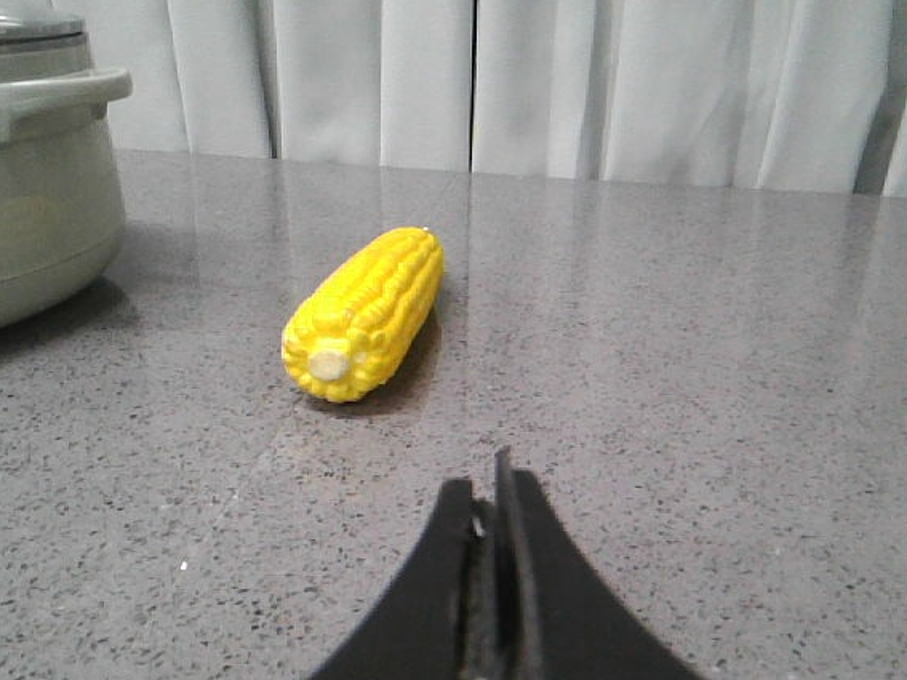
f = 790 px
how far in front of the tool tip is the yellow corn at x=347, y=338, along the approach 20 centimeters
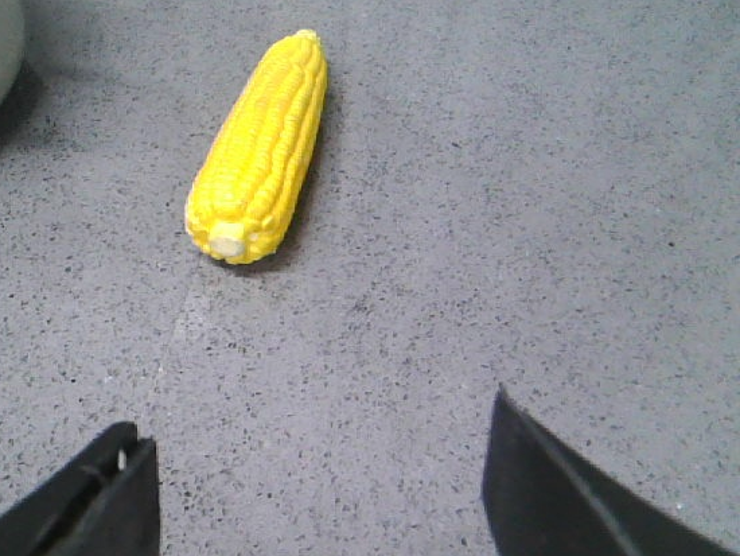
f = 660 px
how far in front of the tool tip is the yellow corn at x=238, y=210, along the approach 19 centimeters
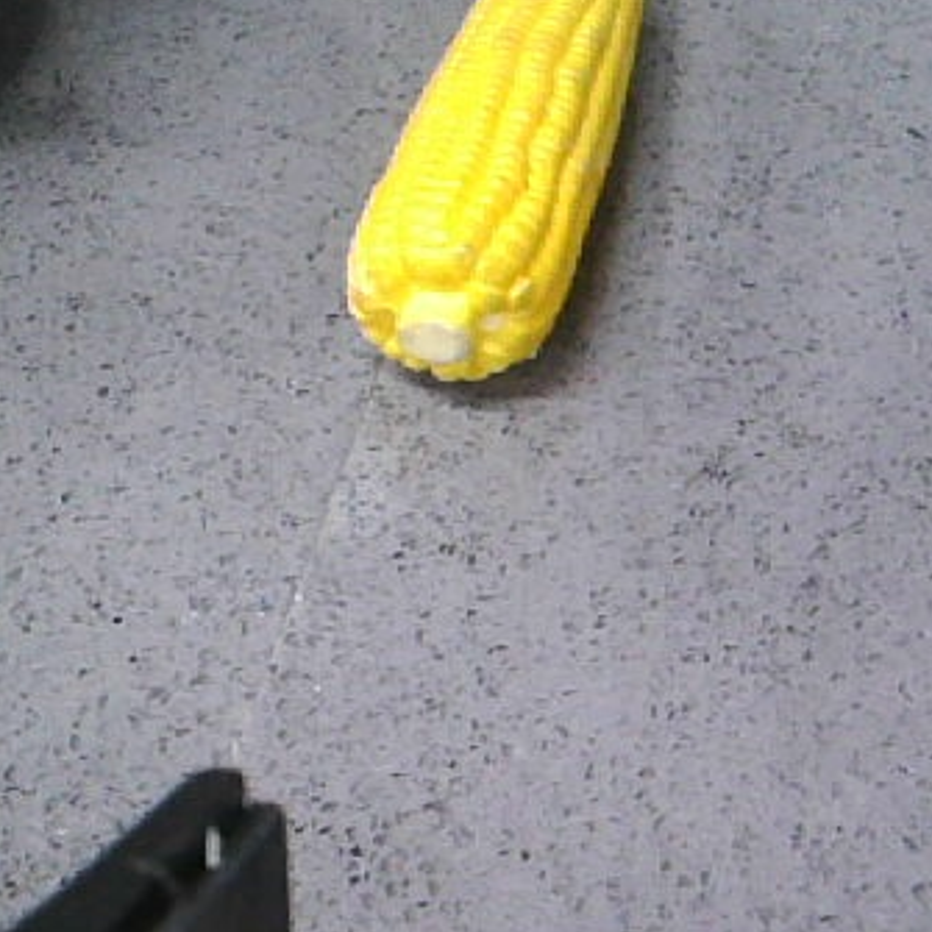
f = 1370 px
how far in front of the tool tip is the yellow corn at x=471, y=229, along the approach 20 centimeters
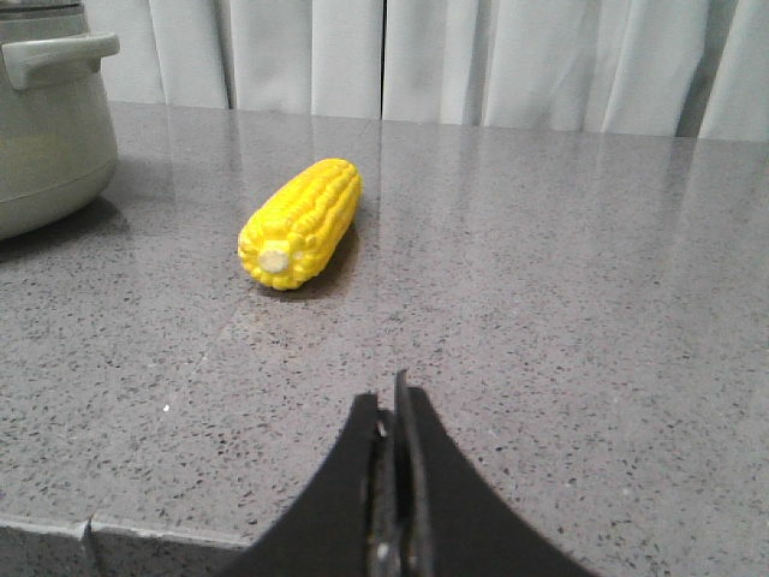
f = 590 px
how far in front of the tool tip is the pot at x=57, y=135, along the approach 27 centimeters
